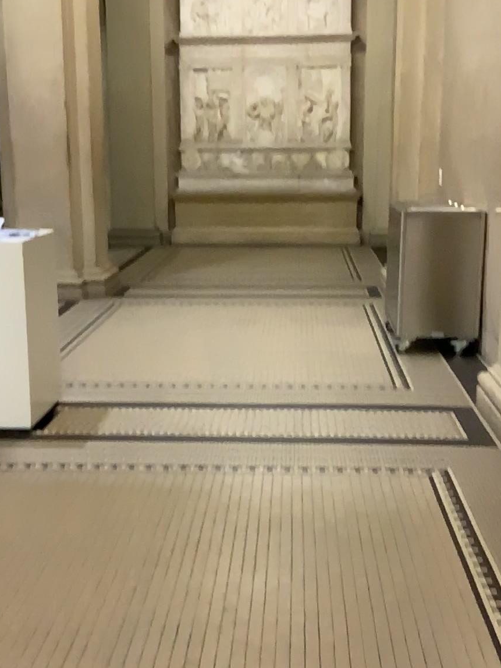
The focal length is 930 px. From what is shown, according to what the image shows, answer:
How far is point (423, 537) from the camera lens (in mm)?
3557

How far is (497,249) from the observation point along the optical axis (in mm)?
4756

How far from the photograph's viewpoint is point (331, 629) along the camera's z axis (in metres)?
2.89

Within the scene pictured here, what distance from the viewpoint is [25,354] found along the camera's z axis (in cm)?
475

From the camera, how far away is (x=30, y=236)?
4768 millimetres

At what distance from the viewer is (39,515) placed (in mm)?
3748

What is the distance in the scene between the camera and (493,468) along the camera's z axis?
4.33m

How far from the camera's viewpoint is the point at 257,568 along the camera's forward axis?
3.30m

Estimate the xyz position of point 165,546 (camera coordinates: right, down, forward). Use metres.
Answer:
(-0.31, 0.79, 3.48)

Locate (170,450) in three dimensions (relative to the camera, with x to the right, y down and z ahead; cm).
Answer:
(-40, 58, 462)

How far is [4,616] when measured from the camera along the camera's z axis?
2.96 metres
